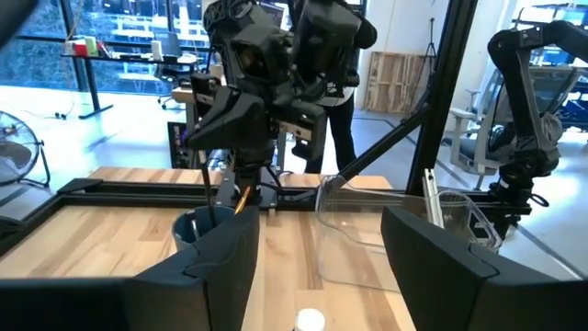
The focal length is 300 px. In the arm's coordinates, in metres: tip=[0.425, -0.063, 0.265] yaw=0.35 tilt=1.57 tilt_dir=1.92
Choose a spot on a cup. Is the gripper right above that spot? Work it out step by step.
Cup: pixel (188, 225)
Where the gripper would land: below the image
Offset right in the image ≈ -0.137 m
Offset up in the image ≈ 0.230 m
Image right, in the arm's axes = (cos(yaw), sin(yaw)) = (cos(0.35), sin(0.35)) = (0.939, 0.343)
Image up, in the arm's axes = (-sin(yaw), cos(yaw)) = (-0.343, 0.939)
Move = offset right × image right + offset up × image up = -0.137 × (0.939, 0.343) + 0.230 × (-0.343, 0.939) = (-0.208, 0.169) m
Target = tip + move = (0.425, -0.063) + (-0.208, 0.169) = (0.217, 0.106) m
Length of the move = √((-0.208)² + 0.169²) = 0.268 m
Lined up (within 0.02 m)? 0.268 ≥ 0.02, so no
